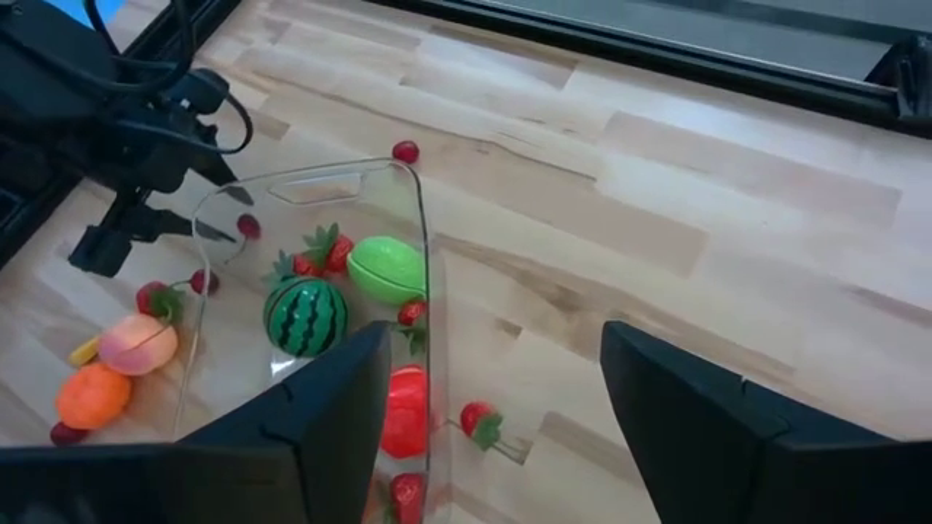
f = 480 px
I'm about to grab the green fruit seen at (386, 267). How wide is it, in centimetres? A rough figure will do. roughly 6 centimetres
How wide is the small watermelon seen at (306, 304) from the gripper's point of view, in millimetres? roughly 60 millimetres
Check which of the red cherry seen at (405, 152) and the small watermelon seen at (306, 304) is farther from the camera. the red cherry
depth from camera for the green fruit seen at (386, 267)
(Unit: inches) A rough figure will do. roughly 14 inches
